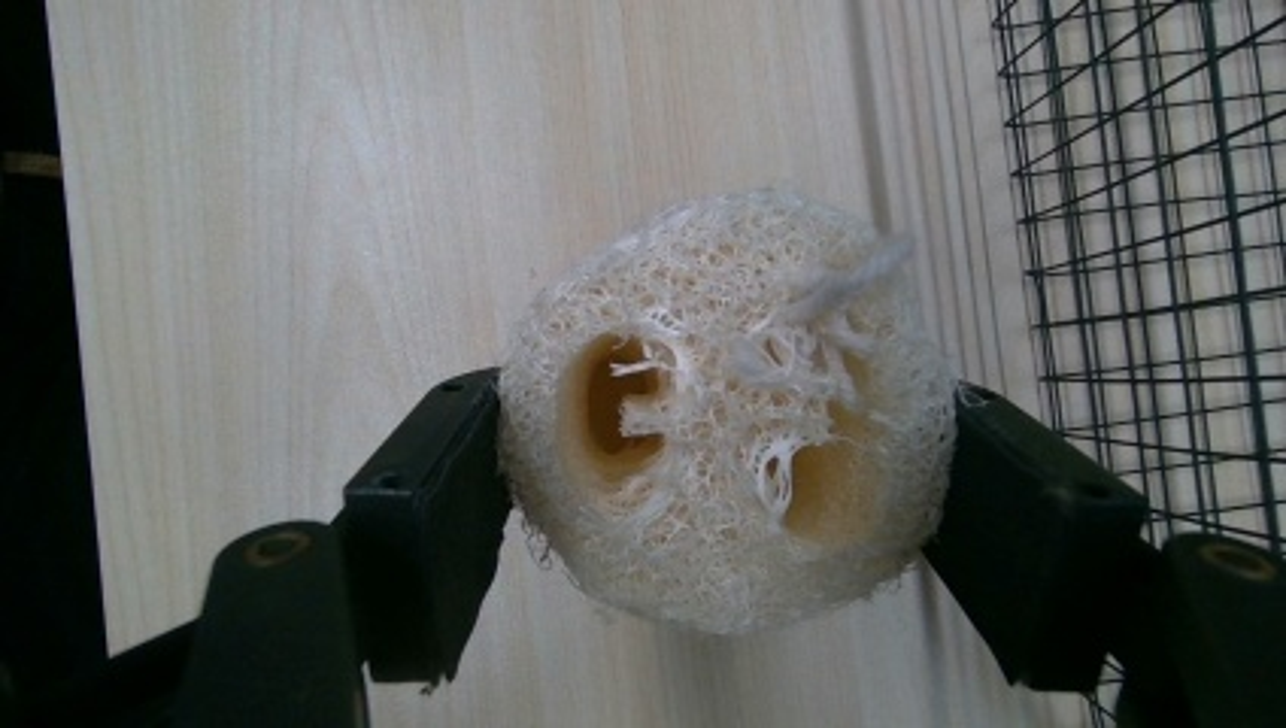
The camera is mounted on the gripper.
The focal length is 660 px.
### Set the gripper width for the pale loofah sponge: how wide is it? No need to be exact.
Probably around 2 inches.

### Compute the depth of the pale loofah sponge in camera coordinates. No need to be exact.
Its depth is about 3 inches.

